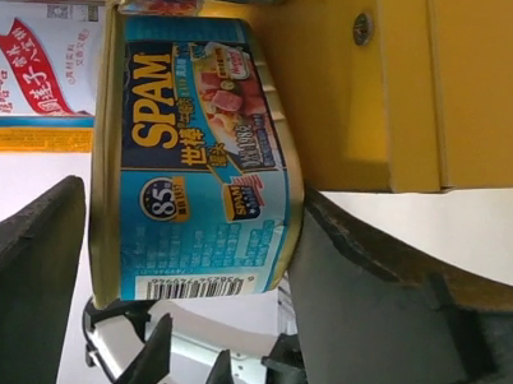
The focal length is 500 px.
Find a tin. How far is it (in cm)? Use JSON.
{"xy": [24, 54], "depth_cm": 24.0}
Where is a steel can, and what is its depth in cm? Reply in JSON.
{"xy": [198, 190], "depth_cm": 12.1}
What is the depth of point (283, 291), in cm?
100.9
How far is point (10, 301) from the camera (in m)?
0.09
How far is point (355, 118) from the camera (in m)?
0.12
